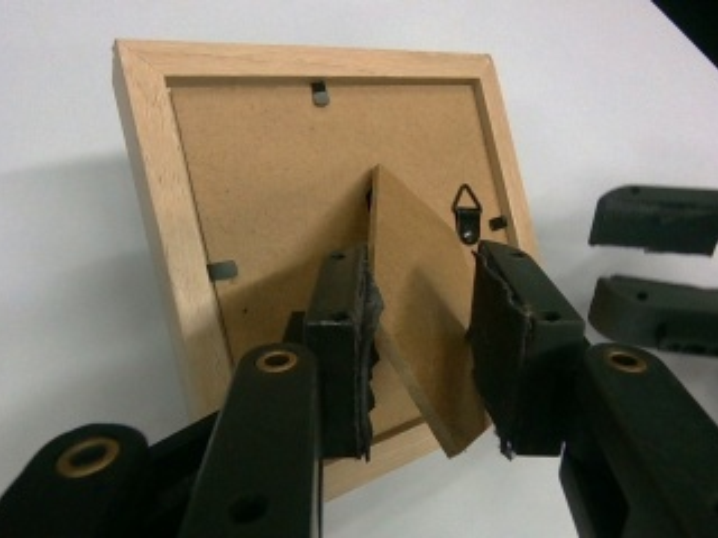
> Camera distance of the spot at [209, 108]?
110 millimeters
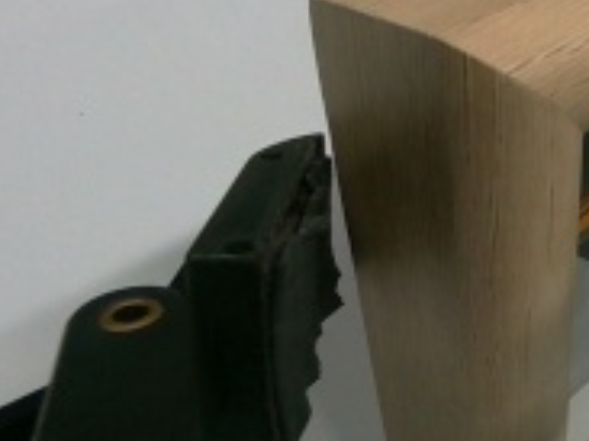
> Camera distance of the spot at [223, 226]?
80 millimeters
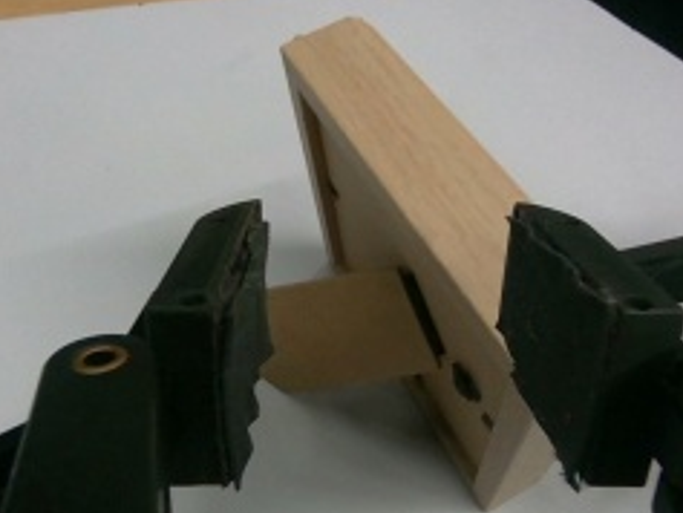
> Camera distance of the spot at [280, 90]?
359 millimeters
